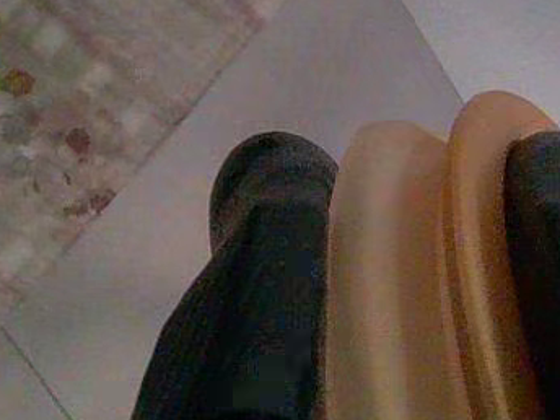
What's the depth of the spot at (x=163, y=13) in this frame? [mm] 623 mm
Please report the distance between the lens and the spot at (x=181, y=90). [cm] 64 cm
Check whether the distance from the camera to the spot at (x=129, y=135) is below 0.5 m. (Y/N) N
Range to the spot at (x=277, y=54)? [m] 0.63 m
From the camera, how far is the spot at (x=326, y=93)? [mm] 639 mm
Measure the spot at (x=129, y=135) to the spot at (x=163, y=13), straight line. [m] 0.12 m
